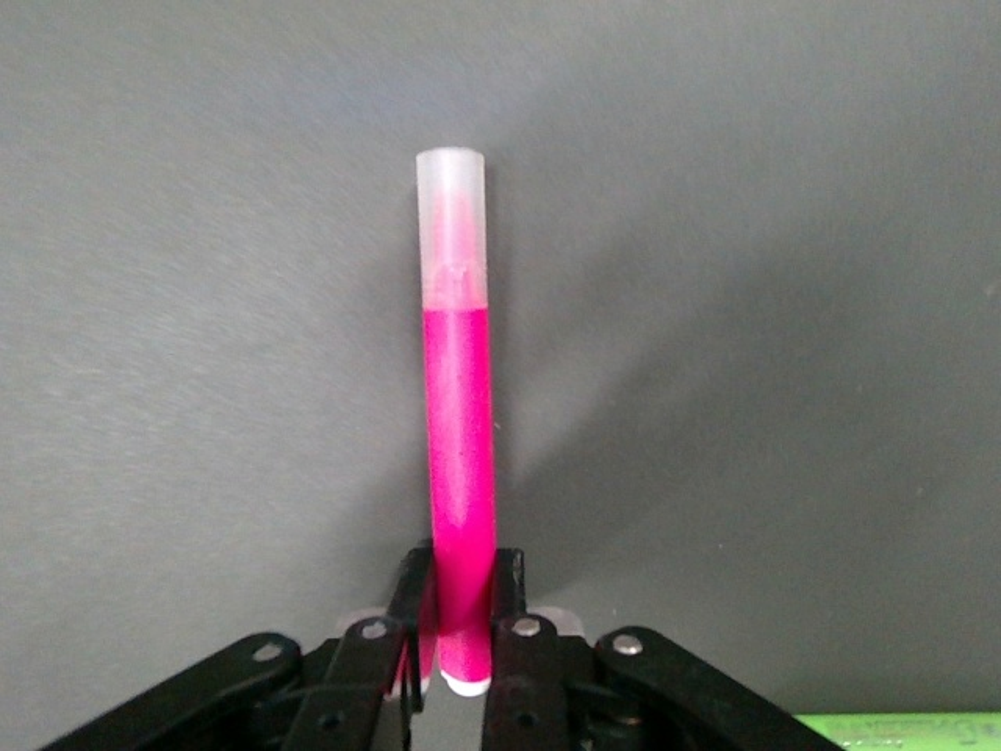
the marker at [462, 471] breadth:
1.5 centimeters.
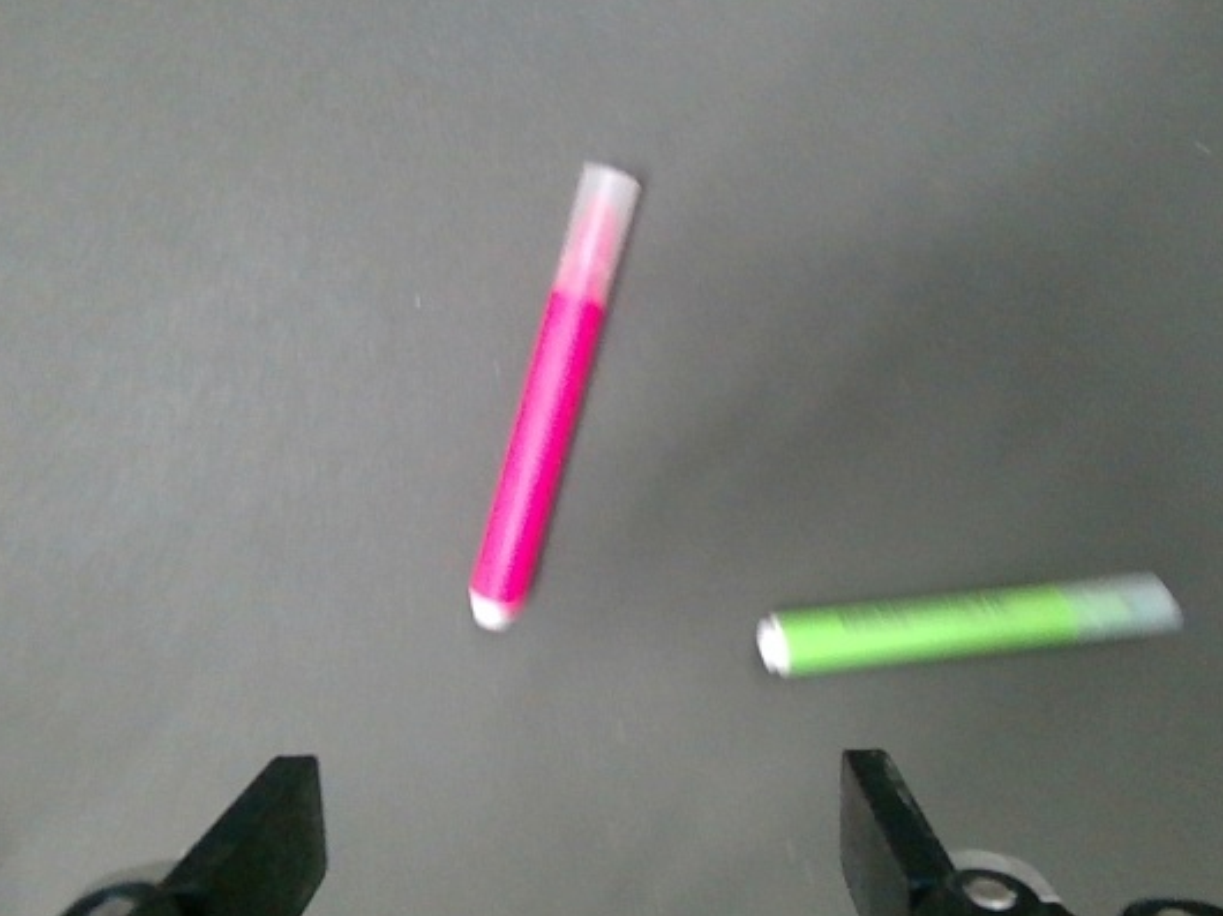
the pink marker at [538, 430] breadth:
1.8 centimeters.
